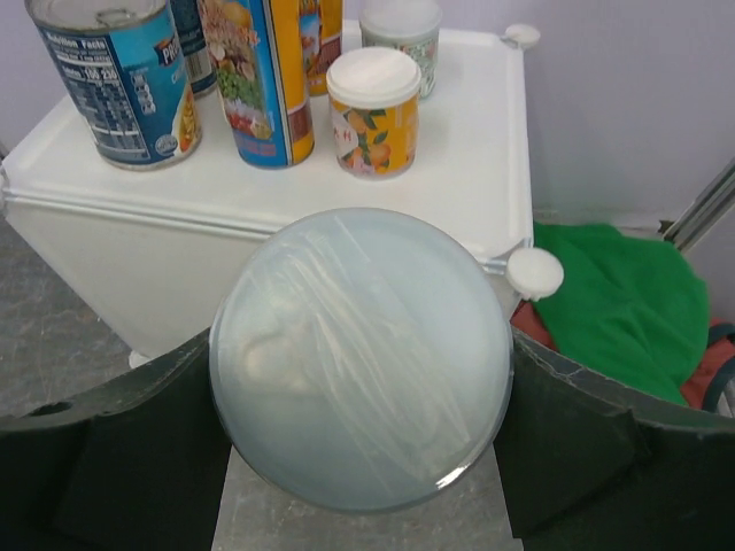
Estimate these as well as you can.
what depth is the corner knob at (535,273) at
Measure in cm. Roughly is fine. 29
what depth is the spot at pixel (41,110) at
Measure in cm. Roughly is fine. 72
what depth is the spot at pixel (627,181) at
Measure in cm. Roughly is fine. 66
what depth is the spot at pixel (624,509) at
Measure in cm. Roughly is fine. 7
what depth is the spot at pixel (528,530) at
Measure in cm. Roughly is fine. 10
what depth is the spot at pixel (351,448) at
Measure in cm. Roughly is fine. 10
